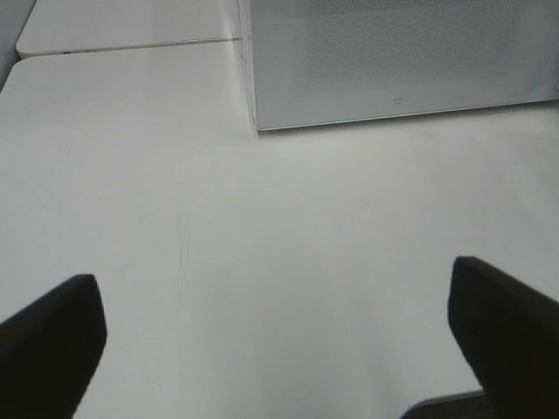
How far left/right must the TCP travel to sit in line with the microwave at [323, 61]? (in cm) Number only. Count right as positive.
5.4
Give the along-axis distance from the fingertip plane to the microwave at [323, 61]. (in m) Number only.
0.372
